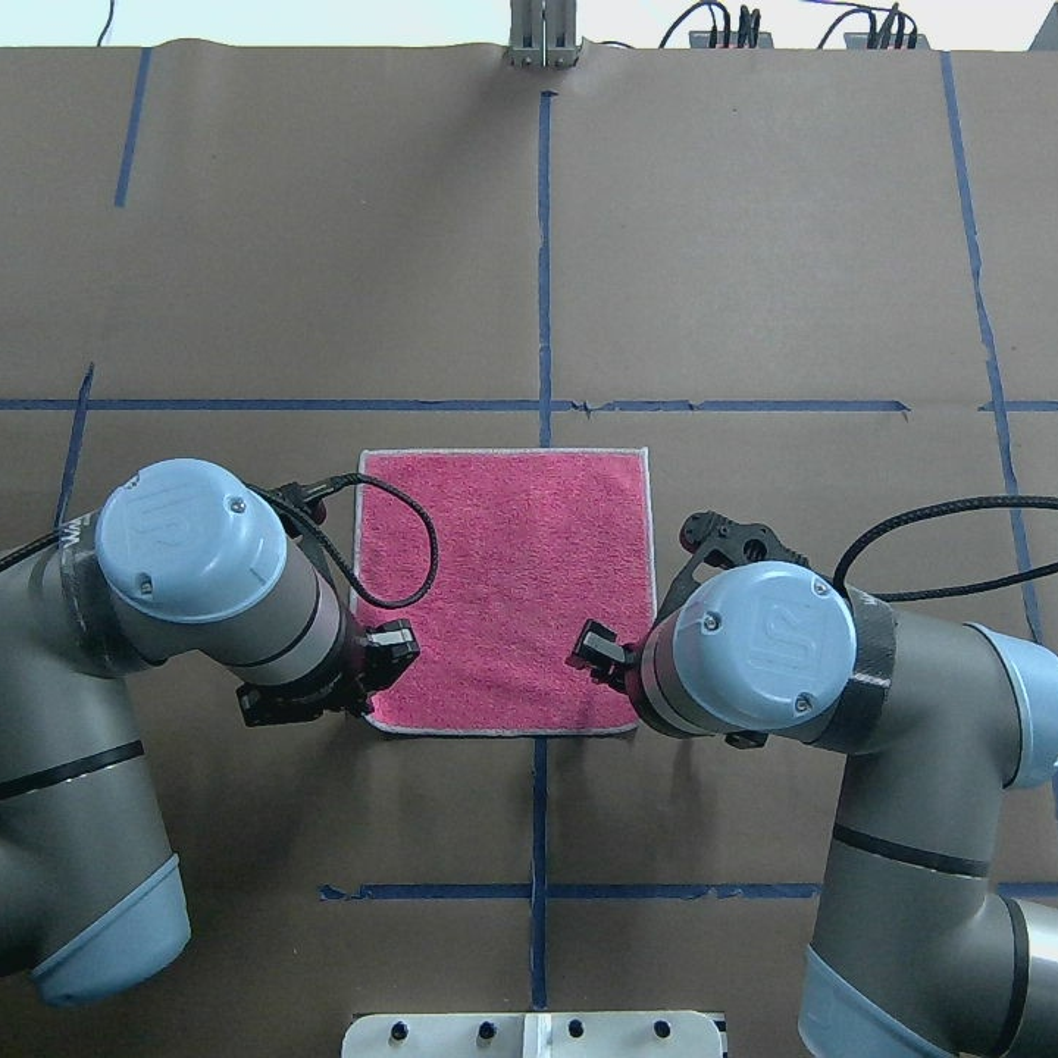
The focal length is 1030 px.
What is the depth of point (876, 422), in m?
0.894
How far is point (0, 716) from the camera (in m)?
0.482
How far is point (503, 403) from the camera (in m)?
0.898
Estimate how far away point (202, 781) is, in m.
0.785
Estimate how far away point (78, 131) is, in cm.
99.3
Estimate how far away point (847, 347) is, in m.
0.924
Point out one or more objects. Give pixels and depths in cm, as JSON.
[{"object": "aluminium frame post", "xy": [542, 34], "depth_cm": 99.2}]
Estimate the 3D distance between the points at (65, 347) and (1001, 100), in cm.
92.1
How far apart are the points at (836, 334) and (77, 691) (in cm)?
69.4
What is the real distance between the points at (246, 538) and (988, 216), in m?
0.798
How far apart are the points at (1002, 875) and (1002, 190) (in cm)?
62.6
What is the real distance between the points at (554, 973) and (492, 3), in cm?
104.7
